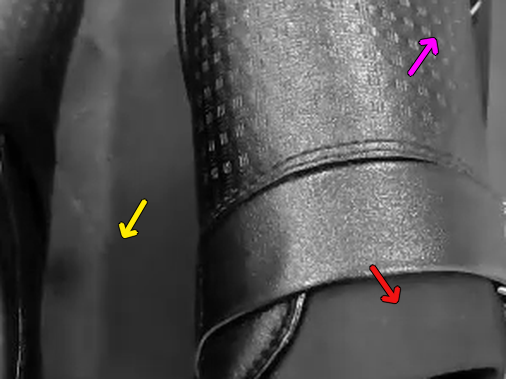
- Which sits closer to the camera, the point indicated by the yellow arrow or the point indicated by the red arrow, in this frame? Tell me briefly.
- the point indicated by the red arrow
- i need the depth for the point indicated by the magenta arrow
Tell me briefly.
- Somewhere near 12.2 centimeters.
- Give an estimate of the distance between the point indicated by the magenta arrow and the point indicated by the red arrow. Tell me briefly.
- Around 5.5 centimeters, point to point.
